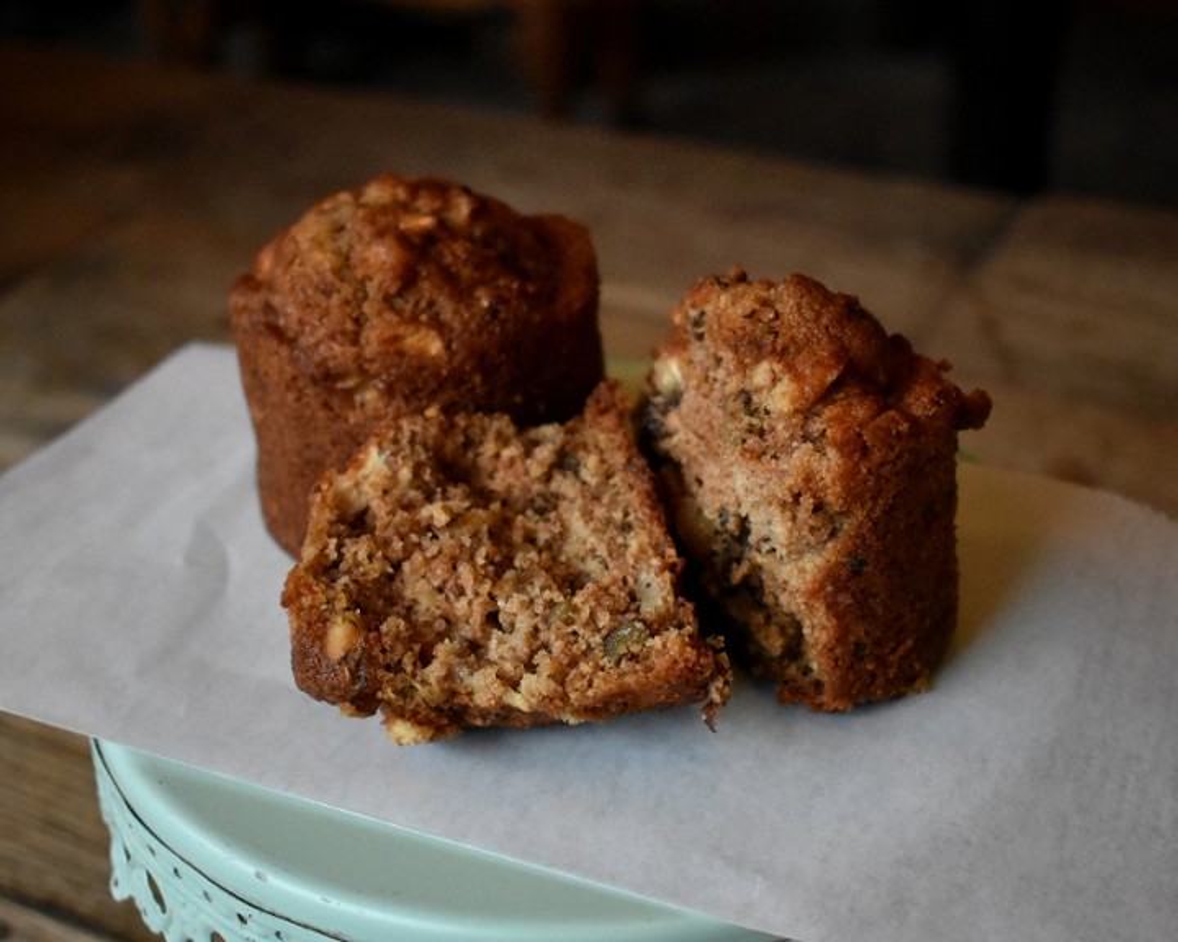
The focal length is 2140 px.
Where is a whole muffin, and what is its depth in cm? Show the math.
Position in the image: (813, 483)
Edges: (738, 270), (882, 699)
Size in pixels = √((882 - 738)² + (699 - 270)²) = 453 px
Actual size ≈ 6.7 cm
Distance = focal length × actual size / size in pixels = 2140 × 6.7 / 453 = 31.7 cm
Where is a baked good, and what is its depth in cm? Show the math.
Position in the image: (496, 578)
Edges: (290, 574), (676, 584)
Size in pixels = √((676 - 290)² + (584 - 574)²) = 386 px
Actual size ≈ 5.7 cm
Distance = focal length × actual size / size in pixels = 2140 × 5.7 / 386 = 31.6 cm
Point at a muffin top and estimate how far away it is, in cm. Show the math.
Position in the image: (418, 280)
Edges: (234, 293), (594, 264)
Size in pixels = √((594 - 234)² + (293 - 264)²) = 361 px
Actual size ≈ 5.8 cm
Distance = focal length × actual size / size in pixels = 2140 × 5.8 / 361 = 34.4 cm
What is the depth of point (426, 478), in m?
0.327
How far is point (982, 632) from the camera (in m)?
0.341
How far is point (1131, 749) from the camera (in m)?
0.317
